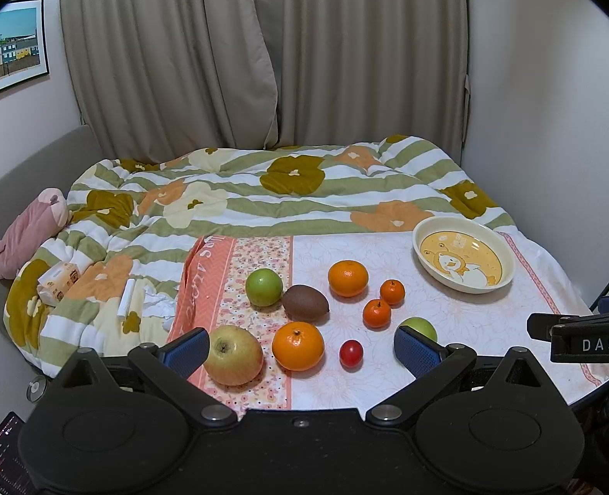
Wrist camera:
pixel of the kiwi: (305,302)
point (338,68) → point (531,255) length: 1.240m.
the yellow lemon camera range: Yellow lemon not visible.
